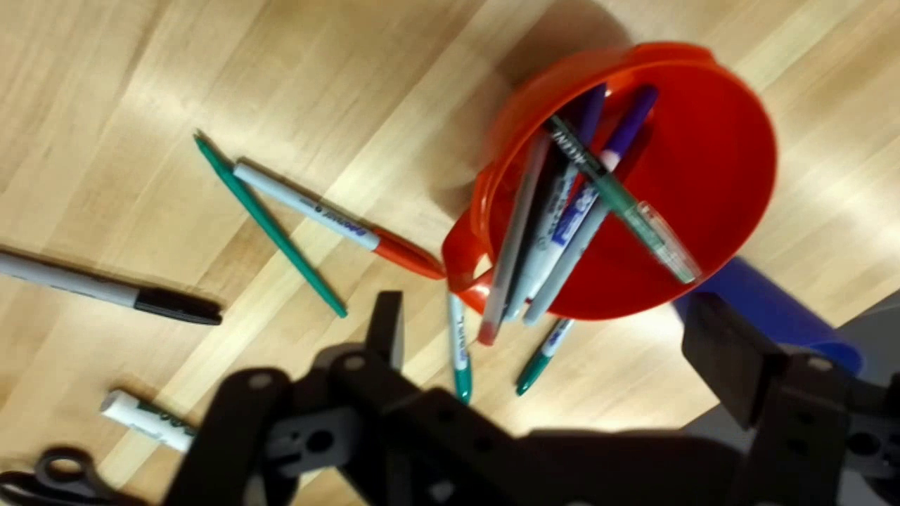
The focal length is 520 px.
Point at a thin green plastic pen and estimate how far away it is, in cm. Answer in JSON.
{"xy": [220, 164], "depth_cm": 27.9}
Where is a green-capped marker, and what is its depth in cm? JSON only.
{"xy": [548, 348], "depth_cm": 40.1}
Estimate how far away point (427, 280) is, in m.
0.35
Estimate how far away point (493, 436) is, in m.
0.09
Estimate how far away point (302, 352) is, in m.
0.38
